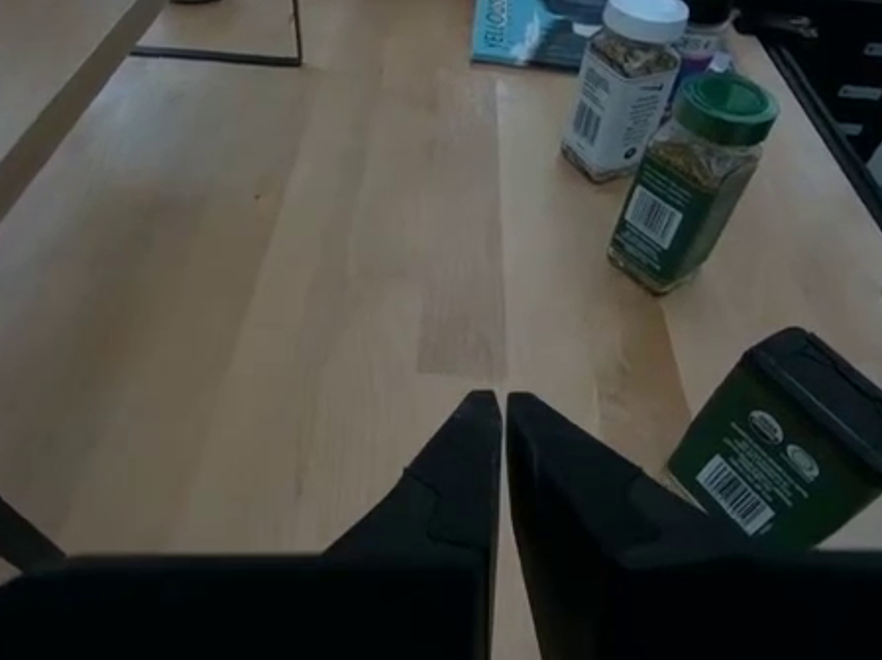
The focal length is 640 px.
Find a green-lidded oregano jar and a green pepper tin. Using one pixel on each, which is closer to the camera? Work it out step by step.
Green-lidded oregano jar: at (692, 177), depth ≈ 29.6 cm
Green pepper tin: at (796, 435), depth ≈ 21.1 cm
Depths: 21.1 < 29.6
Answer: green pepper tin
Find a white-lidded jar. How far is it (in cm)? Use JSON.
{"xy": [623, 81], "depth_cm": 36.1}
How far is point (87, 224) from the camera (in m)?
0.35
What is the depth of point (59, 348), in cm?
29.3
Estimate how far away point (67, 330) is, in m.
0.30
